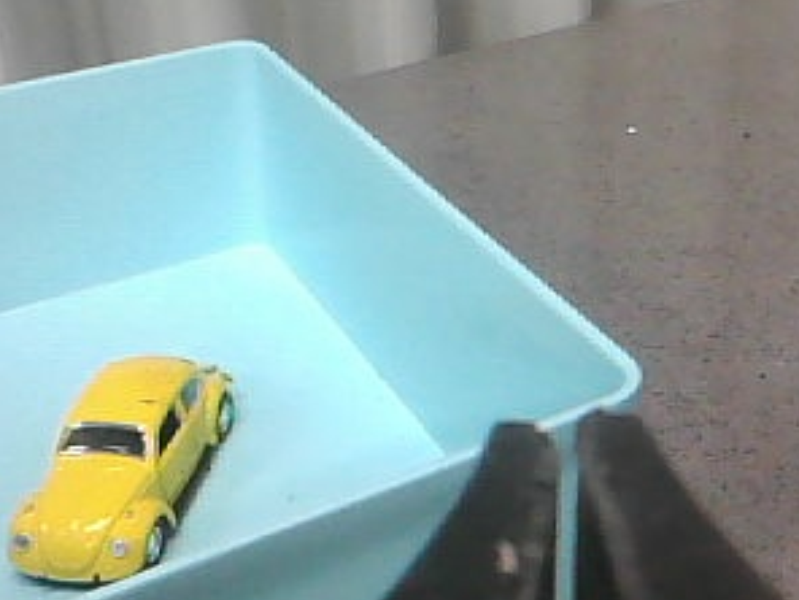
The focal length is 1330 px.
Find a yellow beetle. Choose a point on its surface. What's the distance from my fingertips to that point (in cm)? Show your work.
Where the fingertips would meet: at (553, 578), depth ≈ 11.6 cm
Yellow beetle: at (139, 431), depth ≈ 44.2 cm
Forward = object depth − fingertip depth = 44.2 − 11.6 = 32.6 cm
Right of the fingertips ≈ -13.8 cm
Down from the fingertips ≈ 4.3 cm
Total distance = √(forward² + right² + down²) = √(32.6² + (-13.8)² + 4.3²) = 35.7 cm
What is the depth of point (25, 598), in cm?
42.5
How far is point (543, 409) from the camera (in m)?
0.41
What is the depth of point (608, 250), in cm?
62.9
